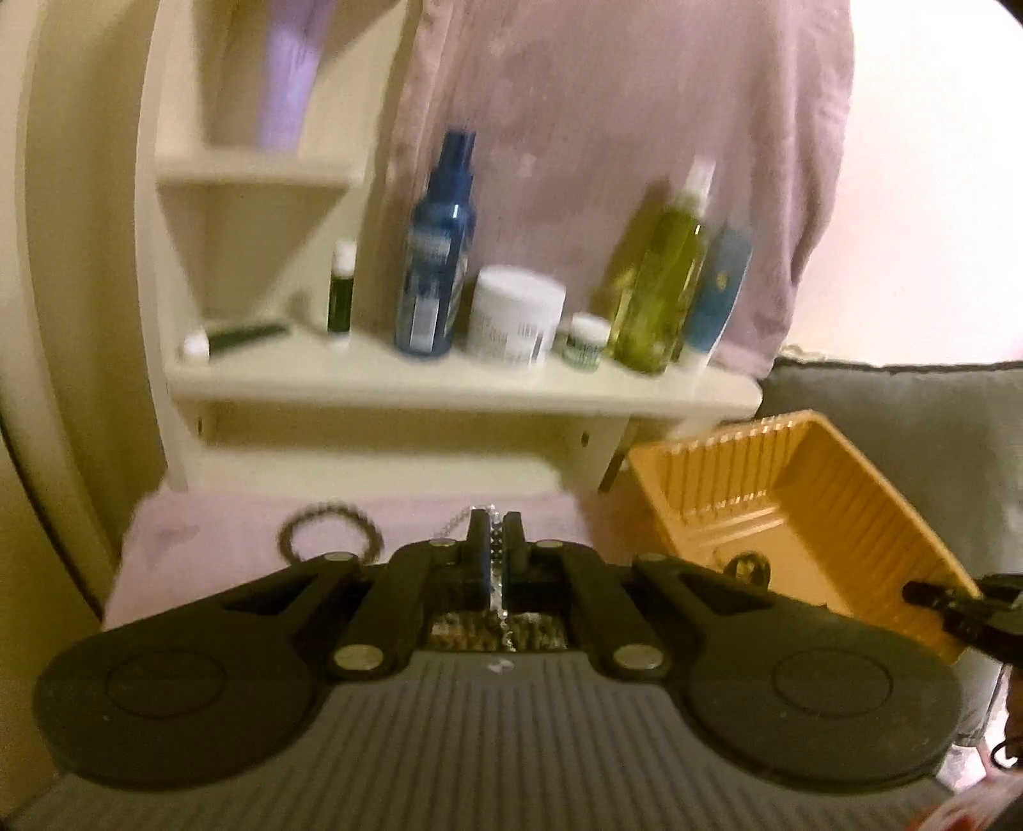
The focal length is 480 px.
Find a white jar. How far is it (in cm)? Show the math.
Location: (516, 304)
Opposite edges: (472, 307), (556, 328)
Size in the image = √((556 - 472)² + (328 - 307)²) = 87 px
True size ≈ 5.9 cm
Depth = focal length · true size / size in the image = 480 · 5.9 / 87 = 32.6 cm
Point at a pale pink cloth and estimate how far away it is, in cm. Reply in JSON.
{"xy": [591, 105], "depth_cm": 28.6}
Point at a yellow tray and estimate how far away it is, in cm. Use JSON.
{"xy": [786, 489], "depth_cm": 38.5}
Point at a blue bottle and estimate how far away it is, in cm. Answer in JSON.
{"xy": [445, 215], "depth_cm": 27.1}
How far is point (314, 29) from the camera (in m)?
0.186
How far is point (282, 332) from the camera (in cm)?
31.1
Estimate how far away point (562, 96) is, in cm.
28.0
